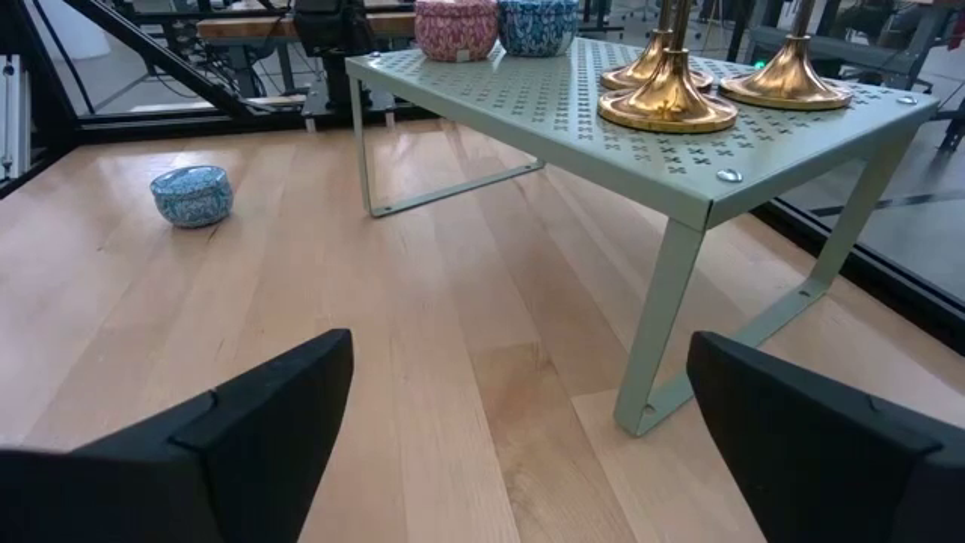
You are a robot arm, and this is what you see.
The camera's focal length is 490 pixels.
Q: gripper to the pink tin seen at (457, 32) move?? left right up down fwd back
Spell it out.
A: Left twenty-eight millimetres, up ninety-three millimetres and forward two hundred ninety-four millimetres
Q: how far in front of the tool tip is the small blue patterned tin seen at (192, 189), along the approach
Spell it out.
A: Three hundred eighteen millimetres
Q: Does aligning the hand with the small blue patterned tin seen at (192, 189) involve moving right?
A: No
